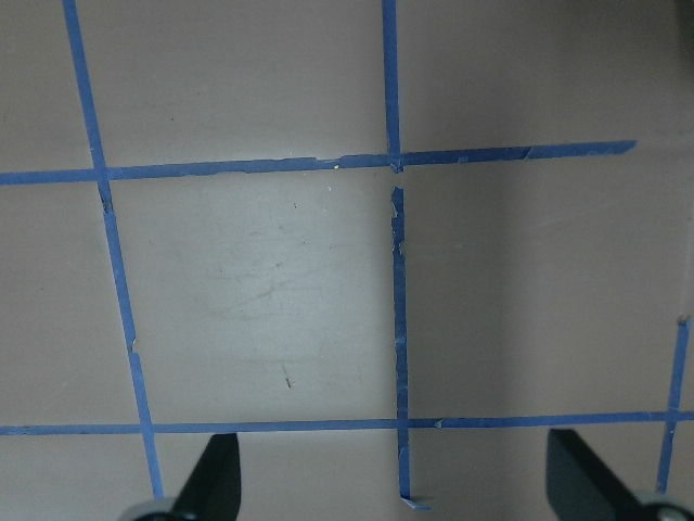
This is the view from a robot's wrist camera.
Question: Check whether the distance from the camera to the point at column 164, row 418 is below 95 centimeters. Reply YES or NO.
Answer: YES

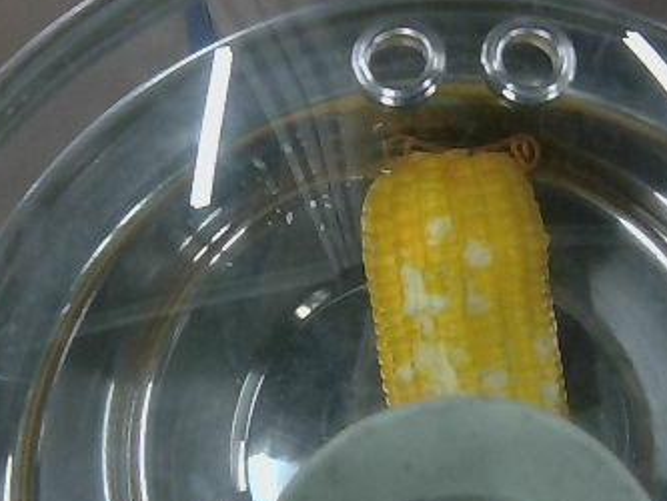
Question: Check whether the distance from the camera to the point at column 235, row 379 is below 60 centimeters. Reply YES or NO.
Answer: YES

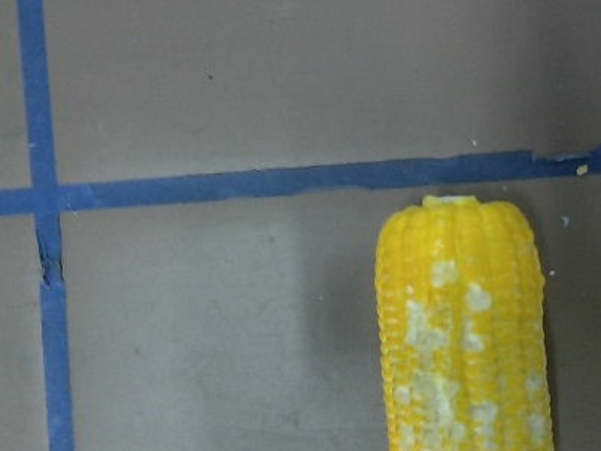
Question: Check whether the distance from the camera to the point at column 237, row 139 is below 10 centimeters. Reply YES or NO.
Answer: NO

